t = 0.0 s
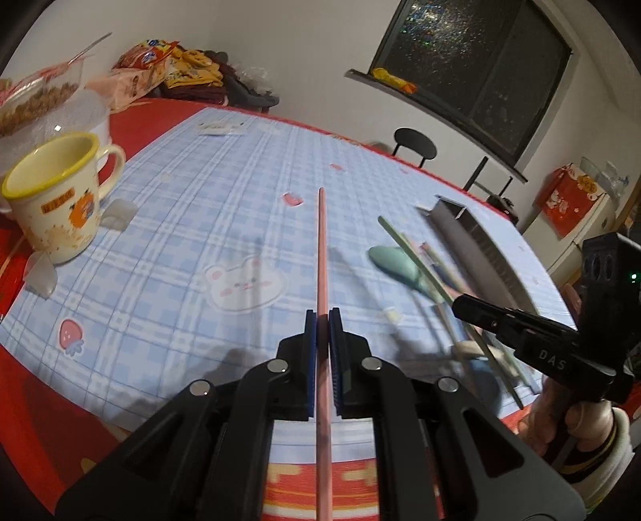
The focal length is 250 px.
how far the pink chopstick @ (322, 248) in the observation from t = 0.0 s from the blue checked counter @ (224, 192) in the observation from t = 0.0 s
6.5 inches
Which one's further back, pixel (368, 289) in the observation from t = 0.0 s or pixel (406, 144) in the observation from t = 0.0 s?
Pixel (406, 144) in the observation from t = 0.0 s
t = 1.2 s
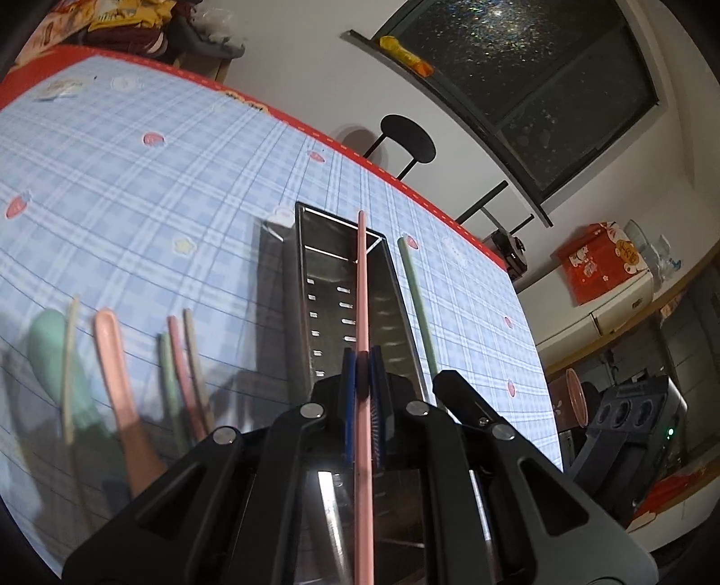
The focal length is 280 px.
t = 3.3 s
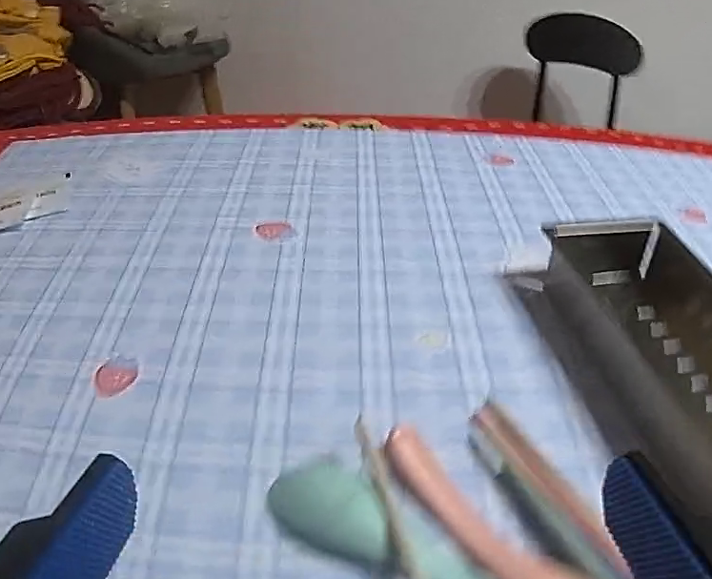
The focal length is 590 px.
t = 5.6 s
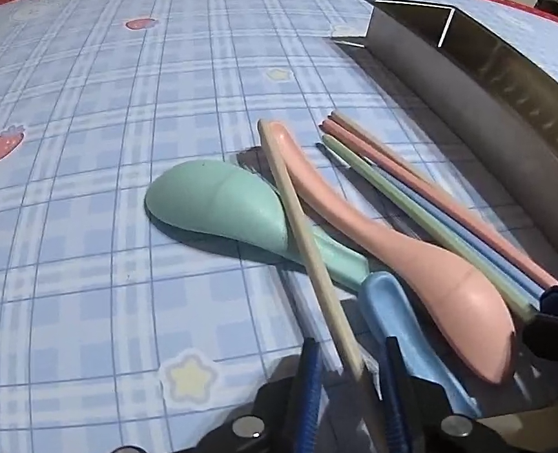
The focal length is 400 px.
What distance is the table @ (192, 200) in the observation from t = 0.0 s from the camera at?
9.3 inches
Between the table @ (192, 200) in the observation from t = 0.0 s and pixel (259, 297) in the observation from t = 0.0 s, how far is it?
5.4 inches
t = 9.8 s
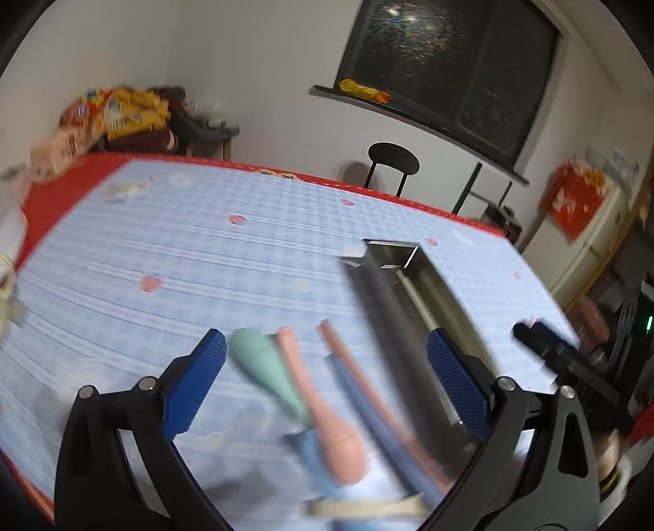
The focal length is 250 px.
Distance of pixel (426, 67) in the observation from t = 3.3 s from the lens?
49.4 inches
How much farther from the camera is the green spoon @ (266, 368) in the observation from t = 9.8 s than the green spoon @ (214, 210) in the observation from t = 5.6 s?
1.4 inches
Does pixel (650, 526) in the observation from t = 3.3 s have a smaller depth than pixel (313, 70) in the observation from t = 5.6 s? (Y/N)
Y
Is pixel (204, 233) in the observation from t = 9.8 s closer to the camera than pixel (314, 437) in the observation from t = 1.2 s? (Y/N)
N
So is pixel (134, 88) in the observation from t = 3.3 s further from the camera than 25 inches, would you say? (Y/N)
Y
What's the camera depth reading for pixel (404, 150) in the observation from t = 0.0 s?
50.4 inches
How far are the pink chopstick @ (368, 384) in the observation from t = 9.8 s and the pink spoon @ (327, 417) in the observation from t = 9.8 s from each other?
2.2 inches
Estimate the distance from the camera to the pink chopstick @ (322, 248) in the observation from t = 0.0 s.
6.4 inches
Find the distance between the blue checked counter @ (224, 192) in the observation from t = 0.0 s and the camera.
10.3 inches
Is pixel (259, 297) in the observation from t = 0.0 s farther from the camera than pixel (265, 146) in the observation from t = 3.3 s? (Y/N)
N
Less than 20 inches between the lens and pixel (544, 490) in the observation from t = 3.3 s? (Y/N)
Y
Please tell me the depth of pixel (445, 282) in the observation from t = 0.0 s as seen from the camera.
11.4 inches
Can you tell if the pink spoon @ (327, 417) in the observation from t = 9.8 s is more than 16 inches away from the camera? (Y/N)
N
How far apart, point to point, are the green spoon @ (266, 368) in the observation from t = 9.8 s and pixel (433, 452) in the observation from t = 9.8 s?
6.8 inches
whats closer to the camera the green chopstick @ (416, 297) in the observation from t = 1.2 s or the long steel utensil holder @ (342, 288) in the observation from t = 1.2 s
The long steel utensil holder
